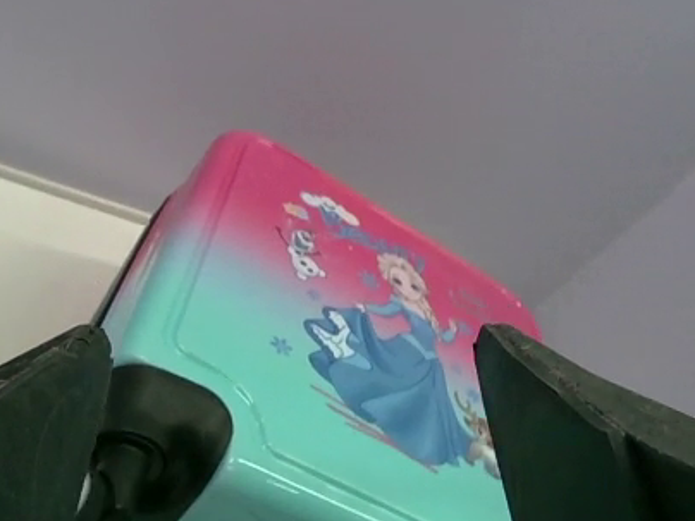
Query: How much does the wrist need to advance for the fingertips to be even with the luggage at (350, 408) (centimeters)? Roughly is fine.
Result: 11
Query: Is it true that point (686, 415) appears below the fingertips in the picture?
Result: yes
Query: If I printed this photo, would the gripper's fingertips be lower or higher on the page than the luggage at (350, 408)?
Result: higher
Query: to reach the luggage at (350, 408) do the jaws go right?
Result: yes
